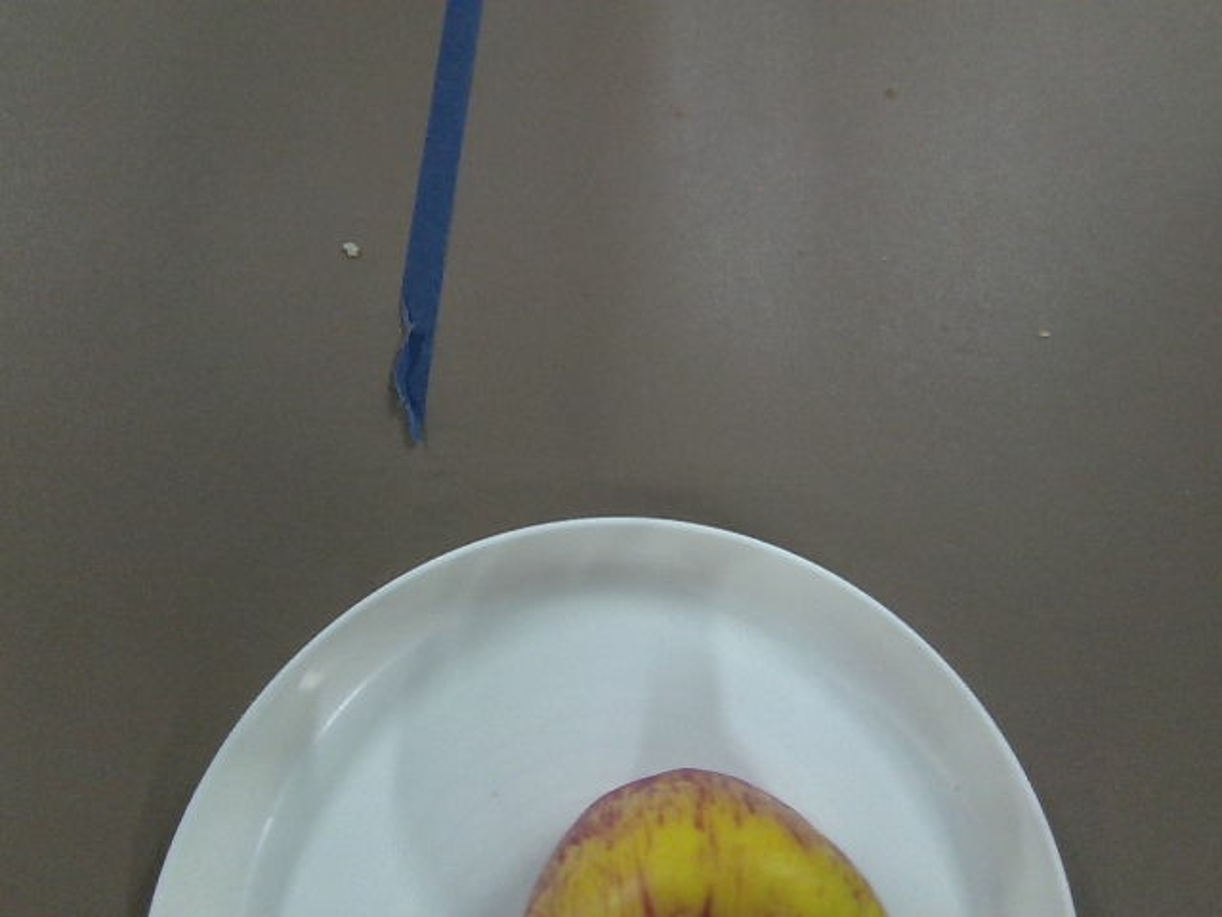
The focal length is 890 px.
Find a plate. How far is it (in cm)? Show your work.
Pixel: (478, 669)
Edge pixels: (241, 717), (990, 717)
Apparent size = 990 - 241 = 749 px
Actual size ~ 15.1 cm
Depth = focal length * actual size / apparent size = 890 * 15.1 / 749 = 17.9 cm
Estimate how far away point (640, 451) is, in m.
0.21
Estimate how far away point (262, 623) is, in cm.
19.9
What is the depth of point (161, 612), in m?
0.20
